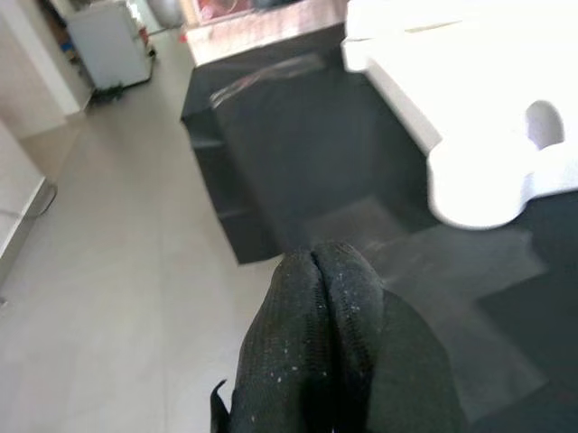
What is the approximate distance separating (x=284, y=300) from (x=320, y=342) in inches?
0.44

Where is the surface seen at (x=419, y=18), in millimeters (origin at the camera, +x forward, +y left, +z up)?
(414, -142, 224)

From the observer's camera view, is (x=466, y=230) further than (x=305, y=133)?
No

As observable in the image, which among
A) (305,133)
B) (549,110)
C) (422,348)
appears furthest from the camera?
(305,133)

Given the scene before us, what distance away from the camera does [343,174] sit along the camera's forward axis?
291 mm

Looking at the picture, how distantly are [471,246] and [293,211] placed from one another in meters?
0.12

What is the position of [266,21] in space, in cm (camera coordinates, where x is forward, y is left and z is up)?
(114.9, 8.2, 61.3)

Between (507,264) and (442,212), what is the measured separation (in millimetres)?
48

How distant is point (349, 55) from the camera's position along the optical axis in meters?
0.47

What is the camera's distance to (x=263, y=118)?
40.9cm

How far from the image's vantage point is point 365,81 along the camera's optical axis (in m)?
0.44

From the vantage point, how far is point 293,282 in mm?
77

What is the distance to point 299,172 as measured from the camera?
0.30 metres

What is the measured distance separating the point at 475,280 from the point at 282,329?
0.518ft

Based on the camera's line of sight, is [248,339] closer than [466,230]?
Yes

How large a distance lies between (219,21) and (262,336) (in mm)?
1239

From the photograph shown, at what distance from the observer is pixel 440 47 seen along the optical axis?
1.252 feet

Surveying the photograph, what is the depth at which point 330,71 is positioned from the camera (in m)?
0.49

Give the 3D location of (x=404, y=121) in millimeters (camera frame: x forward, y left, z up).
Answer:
(335, -101, 87)

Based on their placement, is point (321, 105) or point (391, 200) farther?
point (321, 105)

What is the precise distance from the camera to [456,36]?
389mm

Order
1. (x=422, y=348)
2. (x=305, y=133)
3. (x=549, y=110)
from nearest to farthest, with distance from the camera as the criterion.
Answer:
(x=422, y=348) → (x=549, y=110) → (x=305, y=133)
